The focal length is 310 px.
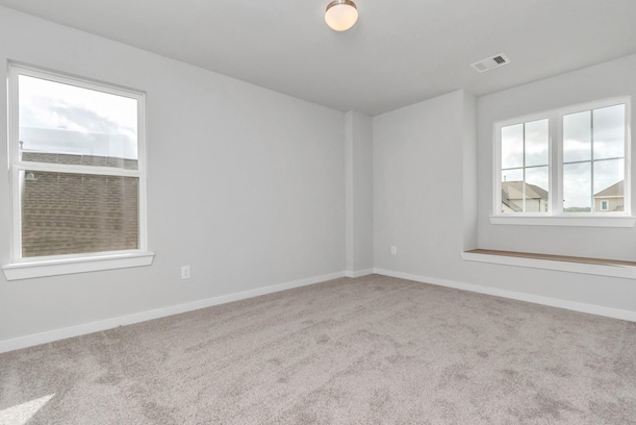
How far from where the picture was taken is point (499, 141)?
401cm

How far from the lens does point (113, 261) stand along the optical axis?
2.63 m

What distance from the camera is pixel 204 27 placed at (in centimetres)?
250

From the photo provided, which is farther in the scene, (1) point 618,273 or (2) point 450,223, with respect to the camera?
(2) point 450,223

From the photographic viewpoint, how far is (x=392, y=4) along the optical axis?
2.24 metres

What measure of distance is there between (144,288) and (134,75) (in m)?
1.92

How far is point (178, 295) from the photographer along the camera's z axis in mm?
3018

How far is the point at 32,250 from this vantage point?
2355 mm

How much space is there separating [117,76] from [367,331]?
3.04m

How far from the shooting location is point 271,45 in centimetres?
277

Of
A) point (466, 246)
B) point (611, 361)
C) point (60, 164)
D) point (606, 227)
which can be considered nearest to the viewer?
point (611, 361)

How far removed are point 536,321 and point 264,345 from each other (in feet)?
7.75

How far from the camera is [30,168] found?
2.33 metres

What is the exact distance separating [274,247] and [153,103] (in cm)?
198

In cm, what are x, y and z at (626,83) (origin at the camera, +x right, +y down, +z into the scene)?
(299, -125, 307)

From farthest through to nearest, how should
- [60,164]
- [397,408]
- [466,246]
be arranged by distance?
[466,246]
[60,164]
[397,408]

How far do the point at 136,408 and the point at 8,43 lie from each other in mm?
2666

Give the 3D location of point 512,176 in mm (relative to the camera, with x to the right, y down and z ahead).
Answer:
(2415, -445, 3902)

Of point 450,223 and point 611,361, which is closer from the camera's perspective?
point 611,361

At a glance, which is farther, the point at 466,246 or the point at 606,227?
the point at 466,246

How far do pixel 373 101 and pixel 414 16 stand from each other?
183 cm

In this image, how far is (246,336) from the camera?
245cm

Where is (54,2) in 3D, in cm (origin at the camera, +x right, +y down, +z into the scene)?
(-186, -148, 217)
